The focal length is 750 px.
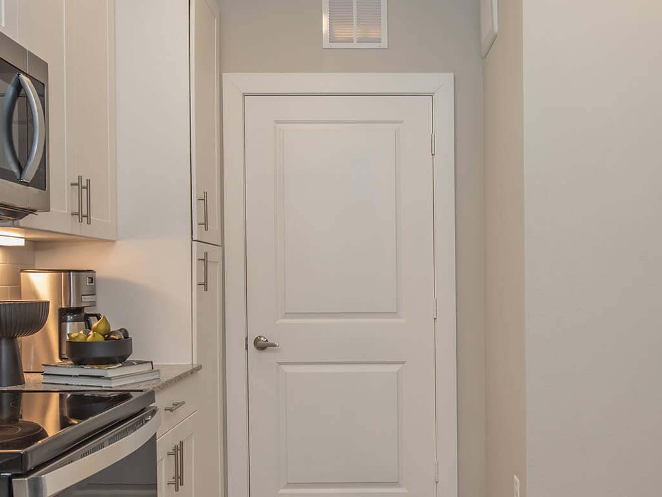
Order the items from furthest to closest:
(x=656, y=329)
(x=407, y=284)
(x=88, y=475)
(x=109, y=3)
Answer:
(x=407, y=284) > (x=109, y=3) > (x=656, y=329) > (x=88, y=475)

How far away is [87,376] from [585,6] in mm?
1950

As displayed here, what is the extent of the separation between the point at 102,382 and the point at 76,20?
1169mm

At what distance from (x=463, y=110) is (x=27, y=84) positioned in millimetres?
1944

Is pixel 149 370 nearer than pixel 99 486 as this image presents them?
No

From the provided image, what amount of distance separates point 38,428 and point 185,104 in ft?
5.19

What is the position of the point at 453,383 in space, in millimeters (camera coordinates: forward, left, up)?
(3305, -559, -613)

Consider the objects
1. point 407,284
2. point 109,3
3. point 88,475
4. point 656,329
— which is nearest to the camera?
point 88,475

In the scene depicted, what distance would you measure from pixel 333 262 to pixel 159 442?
1.24m

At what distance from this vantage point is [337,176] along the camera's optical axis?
3405mm

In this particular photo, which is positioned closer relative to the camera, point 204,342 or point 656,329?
point 656,329

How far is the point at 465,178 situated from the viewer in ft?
11.0

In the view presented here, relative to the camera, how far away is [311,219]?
340 cm

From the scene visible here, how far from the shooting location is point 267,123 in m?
3.42

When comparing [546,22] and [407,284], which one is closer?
[546,22]

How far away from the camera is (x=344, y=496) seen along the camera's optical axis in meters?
3.33

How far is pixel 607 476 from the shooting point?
2351 mm

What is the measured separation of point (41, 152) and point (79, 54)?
0.61 m

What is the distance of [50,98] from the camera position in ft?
7.62

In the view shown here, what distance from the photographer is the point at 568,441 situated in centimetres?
237

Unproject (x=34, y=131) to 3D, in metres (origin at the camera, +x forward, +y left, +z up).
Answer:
(2.05, 0.76, 0.30)

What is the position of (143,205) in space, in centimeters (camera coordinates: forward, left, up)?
(287, 69, 15)

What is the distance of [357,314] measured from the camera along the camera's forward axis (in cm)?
337
